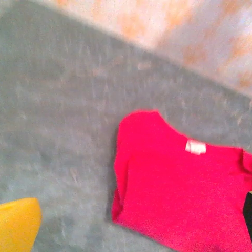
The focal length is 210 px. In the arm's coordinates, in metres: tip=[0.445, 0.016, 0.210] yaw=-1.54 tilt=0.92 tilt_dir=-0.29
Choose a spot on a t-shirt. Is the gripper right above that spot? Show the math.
T-shirt: at (183, 195)
Going straight down, the gripper lands at: (83, 210)
Offset right in the image ~ 0.130 m
Offset up in the image ~ 0.019 m
Image right, in the arm's axes = (cos(yaw), sin(yaw)) = (cos(-1.54), sin(-1.54)) = (0.031, -1.000)
Image up, in the arm's axes = (-sin(yaw), cos(yaw)) = (1.000, 0.031)
Move = offset right * image right + offset up * image up = 0.130 * (0.031, -1.000) + 0.019 * (1.000, 0.031) = (0.023, -0.129) m
Goal = tip + move = (0.445, 0.016) + (0.023, -0.129) = (0.468, -0.113) m
Length of the move = sqrt(0.023**2 + (-0.129)**2) = 0.131 m
Lined up (within 0.02 m)? 0.131 >= 0.02, so no
